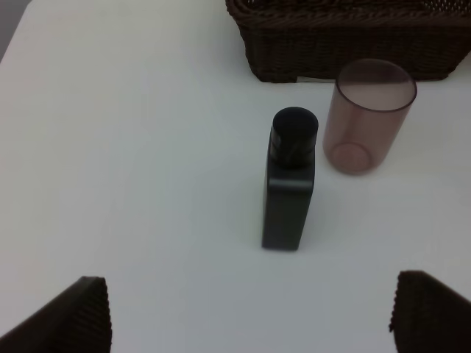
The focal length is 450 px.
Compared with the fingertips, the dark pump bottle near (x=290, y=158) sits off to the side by 33 millimeters to the right.
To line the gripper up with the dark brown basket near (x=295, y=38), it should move 55 millimeters to the right and 29 millimeters up.
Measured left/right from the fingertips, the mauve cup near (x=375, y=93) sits 120 millimeters to the right.
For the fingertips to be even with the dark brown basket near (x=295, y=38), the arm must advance 362 millimeters.
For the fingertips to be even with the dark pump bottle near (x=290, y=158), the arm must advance 186 millimeters.
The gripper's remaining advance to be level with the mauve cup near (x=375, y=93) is 295 millimeters.
